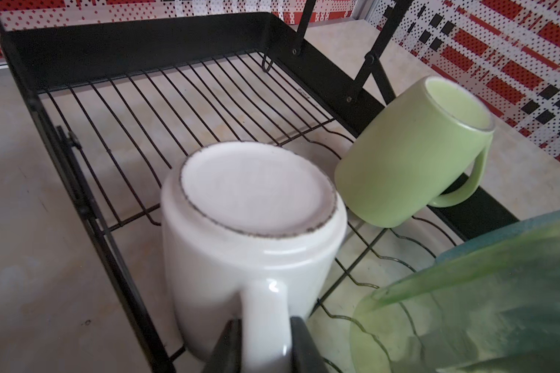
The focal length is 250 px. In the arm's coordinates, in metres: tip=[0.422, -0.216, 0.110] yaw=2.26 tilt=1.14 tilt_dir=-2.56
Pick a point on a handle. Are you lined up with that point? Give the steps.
Handle: pixel (264, 295)
Spot straight below the gripper: (261, 334)
Error right in the image: about -0.004 m
Error up in the image: about 0.006 m
Image right, in the arm's axes = (cos(yaw), sin(yaw)) = (cos(2.26), sin(2.26)) = (-0.636, 0.772)
Image up, in the arm's axes = (-sin(yaw), cos(yaw)) = (-0.772, -0.636)
Move = error right * image right + error up * image up = -0.004 * (-0.636, 0.772) + 0.006 * (-0.772, -0.636) = (-0.002, -0.007) m
New position = tip + move = (0.422, -0.216) + (-0.002, -0.007) = (0.420, -0.223) m
Length of the move = sqrt((-0.002)^2 + (-0.007)^2) = 0.007 m
Lined up (within 0.02 m)? 0.007 < 0.02, so yes
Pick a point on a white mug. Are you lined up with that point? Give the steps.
White mug: pixel (255, 217)
Spot straight below the gripper: (261, 334)
Error right in the image: about -0.008 m
Error up in the image: about 0.030 m
Image right, in the arm's axes = (cos(yaw), sin(yaw)) = (cos(2.26), sin(2.26)) = (-0.636, 0.772)
Image up, in the arm's axes = (-sin(yaw), cos(yaw)) = (-0.772, -0.636)
Move = error right * image right + error up * image up = -0.008 * (-0.636, 0.772) + 0.030 * (-0.772, -0.636) = (-0.018, -0.025) m
New position = tip + move = (0.422, -0.216) + (-0.018, -0.025) = (0.404, -0.241) m
Length of the move = sqrt((-0.018)^2 + (-0.025)^2) = 0.031 m
Lined up (within 0.02 m)? 0.031 >= 0.02, so no
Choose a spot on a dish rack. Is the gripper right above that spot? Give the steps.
Dish rack: pixel (134, 93)
Spot straight below the gripper: (261, 334)
Error right in the image: about -0.126 m
Error up in the image: about 0.239 m
Image right, in the arm's axes = (cos(yaw), sin(yaw)) = (cos(2.26), sin(2.26)) = (-0.636, 0.772)
Image up, in the arm's axes = (-sin(yaw), cos(yaw)) = (-0.772, -0.636)
Move = error right * image right + error up * image up = -0.126 * (-0.636, 0.772) + 0.239 * (-0.772, -0.636) = (-0.104, -0.249) m
New position = tip + move = (0.422, -0.216) + (-0.104, -0.249) = (0.318, -0.465) m
Length of the move = sqrt((-0.104)^2 + (-0.249)^2) = 0.270 m
Lined up (within 0.02 m)? 0.270 >= 0.02, so no
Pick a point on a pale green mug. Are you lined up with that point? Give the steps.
Pale green mug: pixel (420, 143)
Spot straight below the gripper: (261, 334)
Error right in the image: about 0.112 m
Error up in the image: about 0.112 m
Image right, in the arm's axes = (cos(yaw), sin(yaw)) = (cos(2.26), sin(2.26)) = (-0.636, 0.772)
Image up, in the arm's axes = (-sin(yaw), cos(yaw)) = (-0.772, -0.636)
Move = error right * image right + error up * image up = 0.112 * (-0.636, 0.772) + 0.112 * (-0.772, -0.636) = (-0.158, 0.015) m
New position = tip + move = (0.422, -0.216) + (-0.158, 0.015) = (0.264, -0.201) m
Length of the move = sqrt((-0.158)^2 + 0.015^2) = 0.159 m
Lined up (within 0.02 m)? 0.159 >= 0.02, so no
